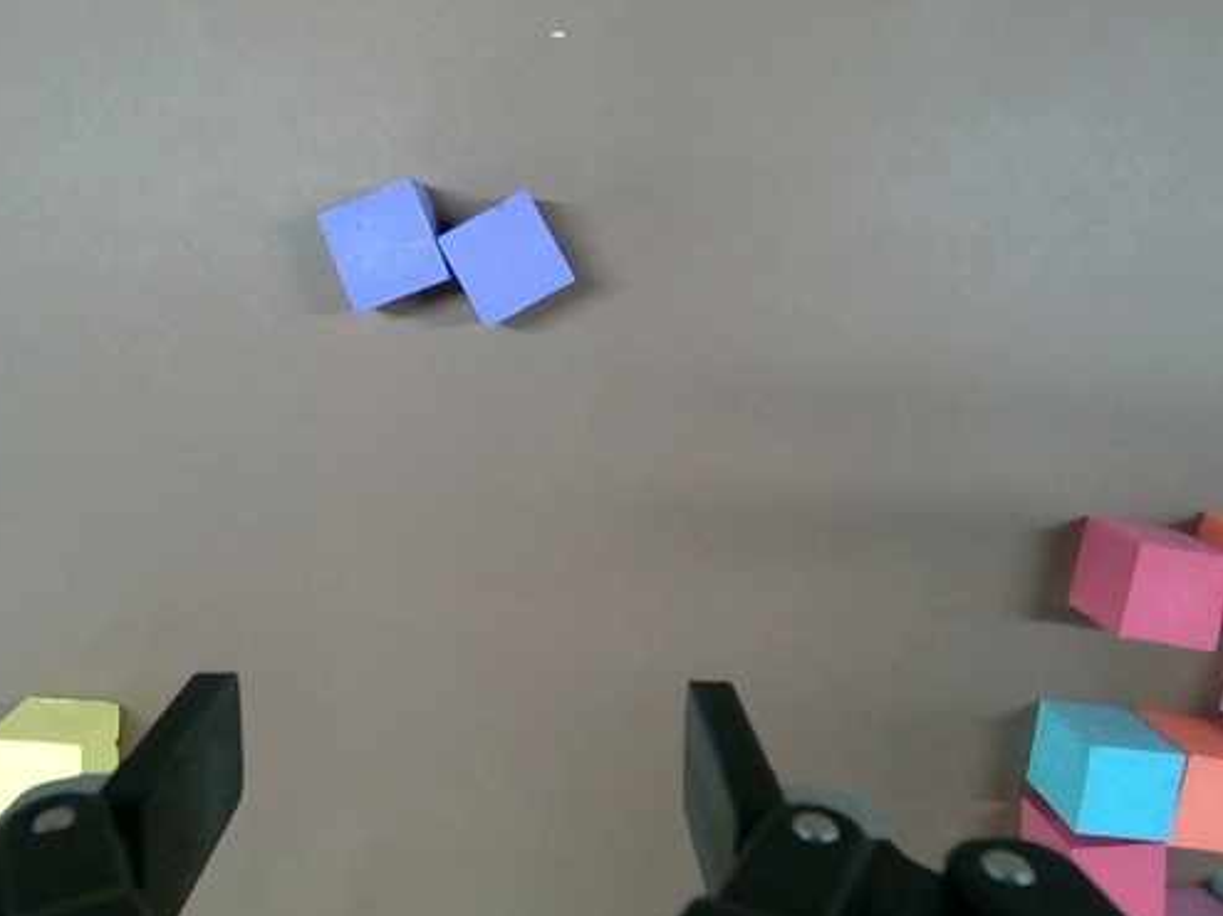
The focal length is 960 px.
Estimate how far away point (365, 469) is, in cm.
62.9
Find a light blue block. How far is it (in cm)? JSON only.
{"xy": [1105, 771], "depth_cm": 58.6}
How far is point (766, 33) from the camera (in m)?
0.590
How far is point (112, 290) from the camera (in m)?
0.617
